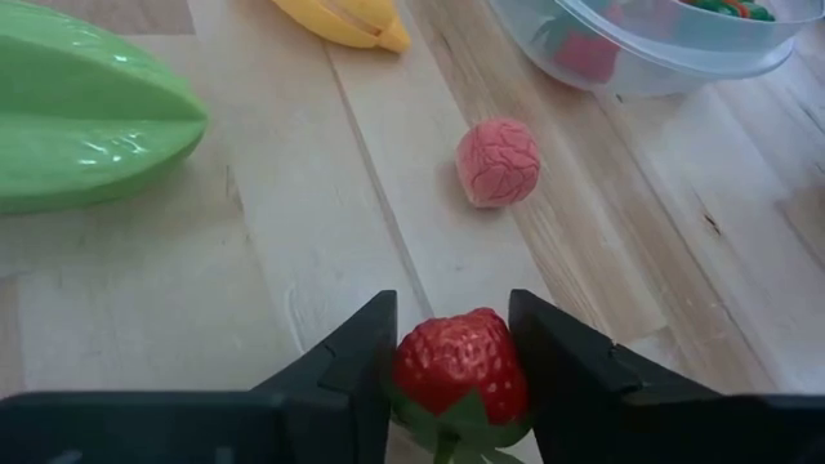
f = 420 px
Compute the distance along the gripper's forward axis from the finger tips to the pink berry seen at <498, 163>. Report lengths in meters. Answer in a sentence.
The forward offset of the pink berry seen at <498, 163> from the gripper's fingertips along the gripper's axis is 0.033 meters.
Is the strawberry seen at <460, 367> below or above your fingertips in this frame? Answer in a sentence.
In the frame, the strawberry seen at <460, 367> is below the fingertips.
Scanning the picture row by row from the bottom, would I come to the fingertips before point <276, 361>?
No.
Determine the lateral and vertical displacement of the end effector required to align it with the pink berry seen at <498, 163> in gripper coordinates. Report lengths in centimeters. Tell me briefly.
Move 1.5 centimeters to the right and 3.1 centimeters up.
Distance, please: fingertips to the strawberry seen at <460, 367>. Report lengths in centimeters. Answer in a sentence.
The strawberry seen at <460, 367> is located 2.6 centimeters from the end effector's fingertips.
